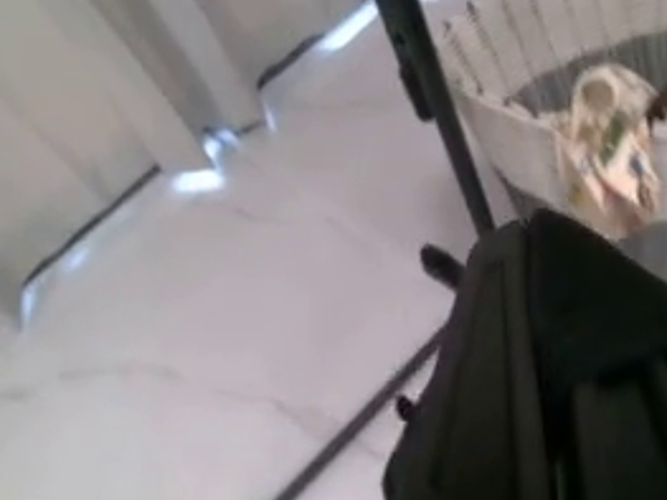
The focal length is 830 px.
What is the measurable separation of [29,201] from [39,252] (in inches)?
4.05

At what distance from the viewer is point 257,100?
1631mm

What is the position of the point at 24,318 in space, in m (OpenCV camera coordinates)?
(-0.533, 0.123, 1.550)

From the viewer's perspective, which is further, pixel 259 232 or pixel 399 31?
pixel 259 232

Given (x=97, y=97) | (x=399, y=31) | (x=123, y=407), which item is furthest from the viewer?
(x=97, y=97)

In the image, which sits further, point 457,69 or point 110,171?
point 110,171

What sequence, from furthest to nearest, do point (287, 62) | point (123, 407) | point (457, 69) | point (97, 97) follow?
point (287, 62), point (97, 97), point (123, 407), point (457, 69)

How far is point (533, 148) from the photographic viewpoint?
813 mm

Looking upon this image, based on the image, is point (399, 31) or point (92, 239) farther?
point (92, 239)

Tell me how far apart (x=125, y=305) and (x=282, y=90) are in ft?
1.742

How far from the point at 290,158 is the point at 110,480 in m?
0.641

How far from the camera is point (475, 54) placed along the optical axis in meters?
0.969

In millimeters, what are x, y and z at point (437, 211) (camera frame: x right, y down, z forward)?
(180, -62, 1368)

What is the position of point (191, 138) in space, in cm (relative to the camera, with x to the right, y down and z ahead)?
(-24.9, -20.3, 157.8)

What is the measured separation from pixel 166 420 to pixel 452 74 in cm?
73.1

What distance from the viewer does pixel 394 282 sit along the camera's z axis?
4.303 feet

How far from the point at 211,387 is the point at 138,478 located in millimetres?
168

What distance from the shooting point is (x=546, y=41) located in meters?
0.997

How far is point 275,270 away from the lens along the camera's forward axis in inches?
55.77

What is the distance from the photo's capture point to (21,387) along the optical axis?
145.7cm

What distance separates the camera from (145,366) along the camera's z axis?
1.389 meters

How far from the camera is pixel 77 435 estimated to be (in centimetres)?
135.3

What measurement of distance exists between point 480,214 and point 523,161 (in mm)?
126
